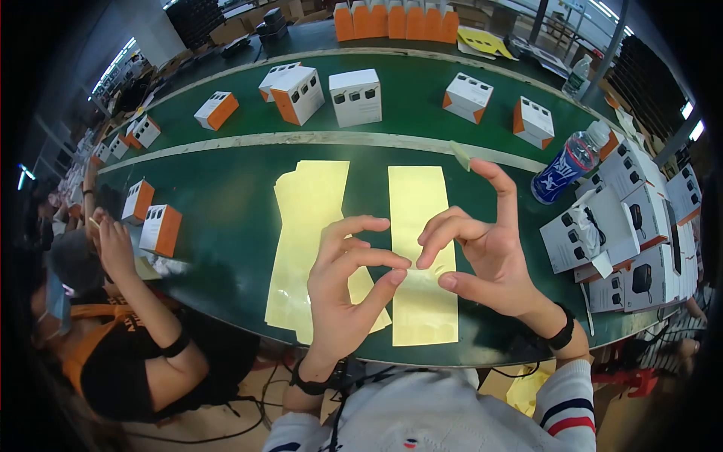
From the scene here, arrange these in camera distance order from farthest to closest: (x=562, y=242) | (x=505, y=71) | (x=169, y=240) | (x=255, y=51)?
(x=255, y=51)
(x=505, y=71)
(x=169, y=240)
(x=562, y=242)

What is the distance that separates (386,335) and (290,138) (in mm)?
448

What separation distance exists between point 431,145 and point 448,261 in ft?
0.795

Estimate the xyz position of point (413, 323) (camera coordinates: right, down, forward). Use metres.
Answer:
(0.067, 0.140, 0.334)

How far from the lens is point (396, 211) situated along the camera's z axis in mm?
400

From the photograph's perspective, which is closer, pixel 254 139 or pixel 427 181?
pixel 427 181

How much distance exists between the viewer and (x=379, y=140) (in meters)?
0.454

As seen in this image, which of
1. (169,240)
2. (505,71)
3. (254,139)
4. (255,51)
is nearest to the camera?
(169,240)

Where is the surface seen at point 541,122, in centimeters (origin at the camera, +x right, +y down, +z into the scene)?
(42.3, -27.1, 40.0)

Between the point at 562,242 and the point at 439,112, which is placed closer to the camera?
the point at 562,242

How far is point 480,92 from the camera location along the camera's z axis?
0.429 m

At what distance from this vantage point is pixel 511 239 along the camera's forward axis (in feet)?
0.533

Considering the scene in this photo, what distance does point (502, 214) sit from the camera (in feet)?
0.557

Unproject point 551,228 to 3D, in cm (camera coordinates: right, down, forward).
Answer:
(33.8, -0.9, 33.2)

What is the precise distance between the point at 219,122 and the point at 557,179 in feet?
2.779

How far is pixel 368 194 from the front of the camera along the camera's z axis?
41.6 centimetres

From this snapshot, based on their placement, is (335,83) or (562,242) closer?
(562,242)

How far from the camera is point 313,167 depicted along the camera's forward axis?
440 mm

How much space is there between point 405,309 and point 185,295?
17.91 inches

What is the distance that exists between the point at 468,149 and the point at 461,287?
37.2 cm

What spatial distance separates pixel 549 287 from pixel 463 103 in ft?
1.429

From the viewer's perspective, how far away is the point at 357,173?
1.419 feet

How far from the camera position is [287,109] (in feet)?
1.459
